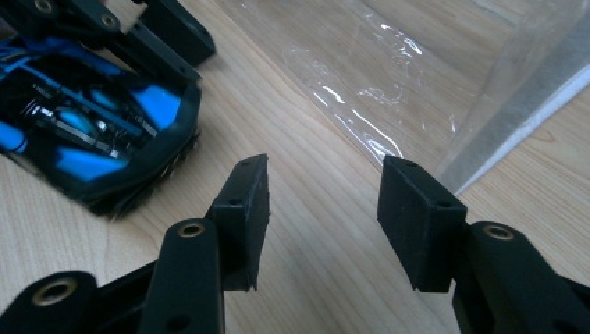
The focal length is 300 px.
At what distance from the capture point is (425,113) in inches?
7.27

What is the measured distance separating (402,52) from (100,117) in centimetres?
19.4

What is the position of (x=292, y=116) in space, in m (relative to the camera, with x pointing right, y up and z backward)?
(-0.001, 0.029, -0.176)

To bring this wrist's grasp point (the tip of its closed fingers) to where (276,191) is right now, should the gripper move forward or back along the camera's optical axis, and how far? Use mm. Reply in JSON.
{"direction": "forward", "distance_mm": 36}

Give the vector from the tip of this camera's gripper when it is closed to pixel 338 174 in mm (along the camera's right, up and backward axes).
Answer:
(14, 2, -44)

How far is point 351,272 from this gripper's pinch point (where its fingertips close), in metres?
0.04

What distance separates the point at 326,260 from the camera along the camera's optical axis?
0.431 ft

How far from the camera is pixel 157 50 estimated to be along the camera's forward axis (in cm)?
13.3

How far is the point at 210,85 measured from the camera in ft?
0.61

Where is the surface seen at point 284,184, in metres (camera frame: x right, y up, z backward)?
(-0.005, -0.009, -0.151)

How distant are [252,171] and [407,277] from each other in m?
0.09

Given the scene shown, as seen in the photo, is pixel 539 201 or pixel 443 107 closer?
pixel 539 201

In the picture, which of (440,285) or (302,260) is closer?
(440,285)

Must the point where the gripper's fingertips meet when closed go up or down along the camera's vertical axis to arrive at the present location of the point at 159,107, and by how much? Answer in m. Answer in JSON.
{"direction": "up", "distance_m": 0.031}

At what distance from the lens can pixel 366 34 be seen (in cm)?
22.6

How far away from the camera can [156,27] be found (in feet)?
0.52

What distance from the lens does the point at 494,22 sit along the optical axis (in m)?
0.25

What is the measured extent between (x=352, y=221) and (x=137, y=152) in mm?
97

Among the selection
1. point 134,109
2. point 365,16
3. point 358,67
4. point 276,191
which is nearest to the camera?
point 134,109

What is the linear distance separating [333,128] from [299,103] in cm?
2.7

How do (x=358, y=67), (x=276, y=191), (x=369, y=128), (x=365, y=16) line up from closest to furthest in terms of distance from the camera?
(x=276, y=191), (x=369, y=128), (x=358, y=67), (x=365, y=16)

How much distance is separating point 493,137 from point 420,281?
56mm

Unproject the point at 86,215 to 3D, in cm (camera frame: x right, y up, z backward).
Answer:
(-9.4, -2.2, -13.6)

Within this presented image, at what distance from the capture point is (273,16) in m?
0.23

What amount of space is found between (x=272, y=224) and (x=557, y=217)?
143 mm

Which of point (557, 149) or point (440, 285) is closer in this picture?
point (440, 285)

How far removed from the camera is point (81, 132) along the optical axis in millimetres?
114
